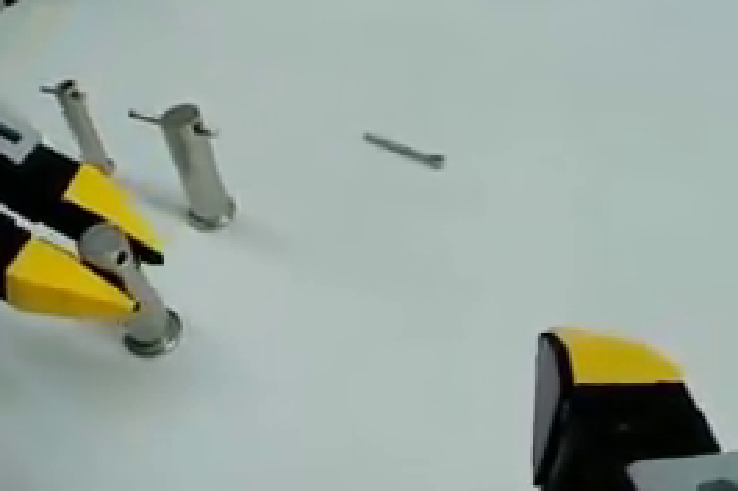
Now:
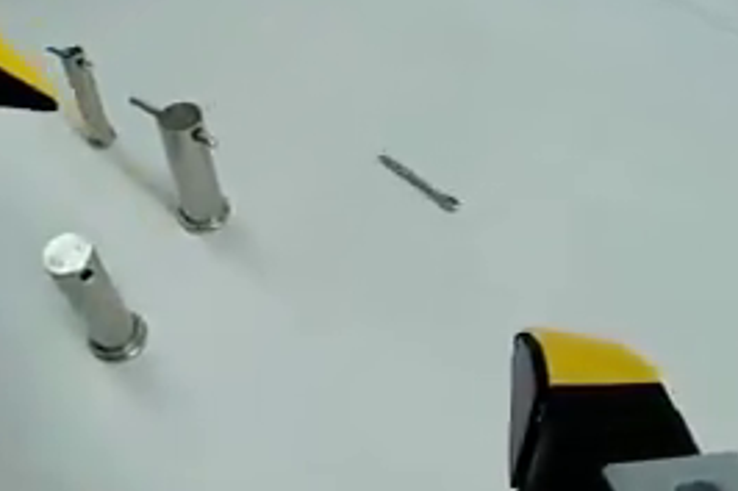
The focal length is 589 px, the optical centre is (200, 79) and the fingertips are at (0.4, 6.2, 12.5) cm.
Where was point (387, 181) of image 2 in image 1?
[376, 156]
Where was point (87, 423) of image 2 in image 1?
[129, 418]
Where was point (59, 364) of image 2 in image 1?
[98, 364]
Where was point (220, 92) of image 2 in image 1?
[207, 110]
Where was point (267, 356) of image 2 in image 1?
[297, 322]
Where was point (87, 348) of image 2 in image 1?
[124, 345]
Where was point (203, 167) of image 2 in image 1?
[207, 163]
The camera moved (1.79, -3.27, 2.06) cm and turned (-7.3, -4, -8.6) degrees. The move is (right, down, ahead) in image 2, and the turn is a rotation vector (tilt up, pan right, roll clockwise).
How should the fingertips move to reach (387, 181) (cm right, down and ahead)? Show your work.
Match in image 1: (376, 156)
Lens distortion: small
With the camera's turn undone = (376, 156) rotated by (7.3, 4, 8.6) degrees = (411, 110)
Shift in y = 110 - 181 = -71 px
Pixels from centre = 110 - 79 = 31 px
Depth = (focal length * move down - pixels from centre * move ahead) / shift = (589 * (-3.27) - 31 * 2.06) / (-71) = (-1926.03 - 63.86) / (-71) = -1989.89 / (-71) = 28.0 cm
Right of the camera: about 9.3 cm
Down from the camera: about 5.1 cm
From the fingertips = (right, down, depth) - fingertips = (9.3, 5.1, 28.0) - (0.4, 6.2, 12.5) = (8.9, -1.1, 15.5) cm
If I closed now, would that point be between the fingertips? no
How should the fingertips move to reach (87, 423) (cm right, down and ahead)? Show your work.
Match in image 1: (129, 418)
Lens distortion: too large to triangulate
Estimated depth: about 20.1 cm
Right of the camera: about -4.5 cm
Down from the camera: about 13.6 cm
From the fingertips = (right, down, depth) - fingertips = (-4.5, 13.6, 20.1) - (0.4, 6.2, 12.5) = (-4.9, 7.4, 7.6) cm
If I closed now, would that point be between the fingertips? no
